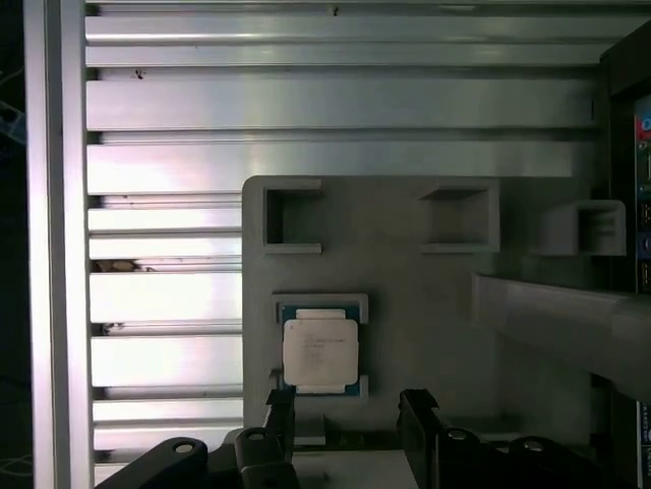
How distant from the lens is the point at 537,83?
254 millimetres

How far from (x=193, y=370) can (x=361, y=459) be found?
0.118 m

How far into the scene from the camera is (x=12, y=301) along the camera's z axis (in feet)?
3.397

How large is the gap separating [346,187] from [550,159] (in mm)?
133

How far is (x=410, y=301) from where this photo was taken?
0.810 feet

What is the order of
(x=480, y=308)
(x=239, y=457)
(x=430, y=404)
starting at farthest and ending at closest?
(x=480, y=308), (x=430, y=404), (x=239, y=457)

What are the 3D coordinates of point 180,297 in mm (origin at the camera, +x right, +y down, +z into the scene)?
(-90, 30, 250)

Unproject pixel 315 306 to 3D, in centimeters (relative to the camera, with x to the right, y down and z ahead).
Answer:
(-0.6, 3.3, 23.4)

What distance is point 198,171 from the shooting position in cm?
24.9

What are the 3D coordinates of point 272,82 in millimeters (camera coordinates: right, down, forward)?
(-33, -104, 250)

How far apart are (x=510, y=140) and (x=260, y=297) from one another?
0.186m

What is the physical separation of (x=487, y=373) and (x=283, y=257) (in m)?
0.146

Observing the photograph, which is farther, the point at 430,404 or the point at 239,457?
the point at 430,404

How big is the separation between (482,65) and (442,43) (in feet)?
0.095

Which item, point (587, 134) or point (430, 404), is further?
point (587, 134)

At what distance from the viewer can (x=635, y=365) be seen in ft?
0.378

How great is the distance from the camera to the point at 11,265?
1033 mm

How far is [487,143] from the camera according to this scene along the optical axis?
253mm

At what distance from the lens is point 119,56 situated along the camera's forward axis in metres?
0.248

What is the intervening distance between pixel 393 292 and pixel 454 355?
5.5 centimetres

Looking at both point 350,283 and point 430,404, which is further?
point 350,283

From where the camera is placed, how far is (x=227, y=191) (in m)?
0.250

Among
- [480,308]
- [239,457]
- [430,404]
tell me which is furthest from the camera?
[480,308]
